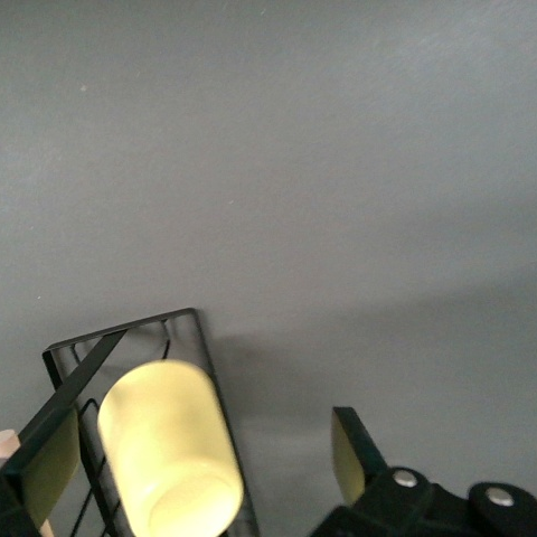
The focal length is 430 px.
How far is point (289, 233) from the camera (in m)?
0.333
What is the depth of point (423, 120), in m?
0.312
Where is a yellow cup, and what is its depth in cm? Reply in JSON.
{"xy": [160, 420], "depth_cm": 23.3}
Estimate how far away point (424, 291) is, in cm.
33.9
